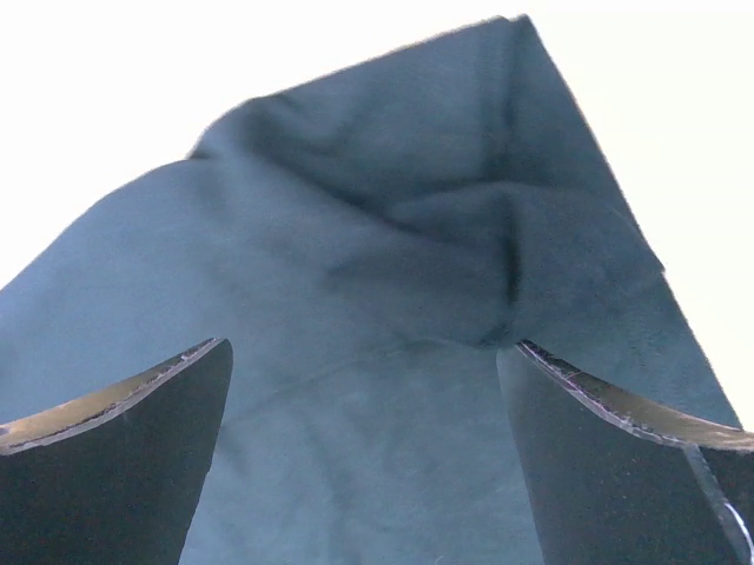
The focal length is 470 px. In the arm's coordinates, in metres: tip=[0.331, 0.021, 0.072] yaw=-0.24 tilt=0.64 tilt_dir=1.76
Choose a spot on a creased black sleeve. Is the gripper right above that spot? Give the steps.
Creased black sleeve: pixel (389, 236)
Going straight down, the gripper lands at: (401, 299)
Offset right in the image ≈ -0.004 m
Offset up in the image ≈ 0.027 m
Image right, in the arm's axes = (cos(yaw), sin(yaw)) = (cos(-0.24), sin(-0.24)) = (0.971, -0.238)
Image up, in the arm's axes = (-sin(yaw), cos(yaw)) = (0.238, 0.971)
Move = offset right · image right + offset up · image up = -0.004 · (0.971, -0.238) + 0.027 · (0.238, 0.971) = (0.003, 0.027) m
Goal = tip + move = (0.331, 0.021) + (0.003, 0.027) = (0.334, 0.048) m
Length of the move = √(0.003² + 0.027²) = 0.027 m
Lined up (within 0.02 m)? 0.027 ≥ 0.02, so no
